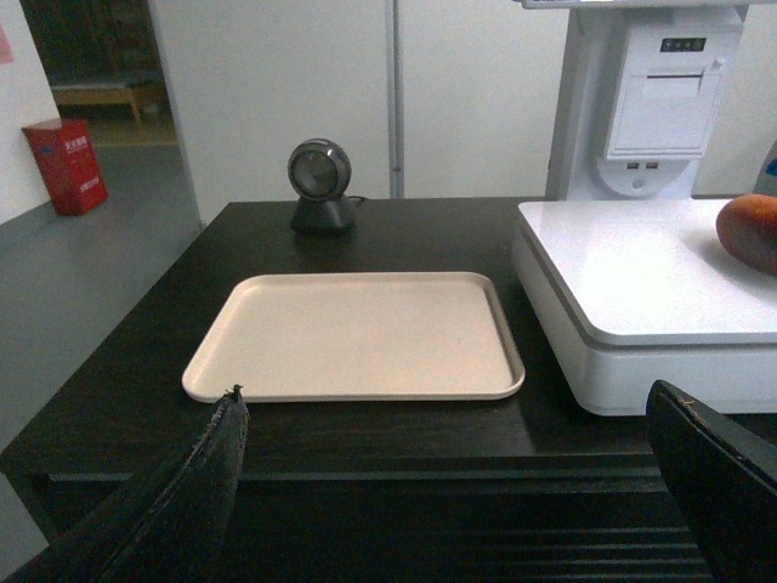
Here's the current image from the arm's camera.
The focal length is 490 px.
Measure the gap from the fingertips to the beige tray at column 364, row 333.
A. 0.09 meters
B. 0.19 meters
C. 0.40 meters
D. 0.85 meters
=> C
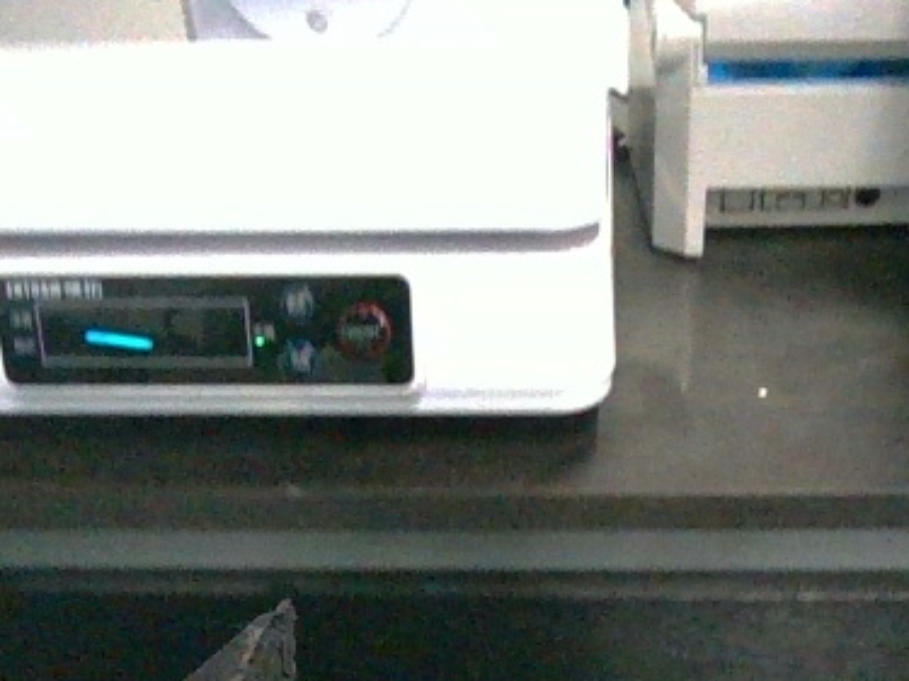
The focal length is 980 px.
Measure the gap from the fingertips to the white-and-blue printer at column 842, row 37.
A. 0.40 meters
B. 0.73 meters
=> A
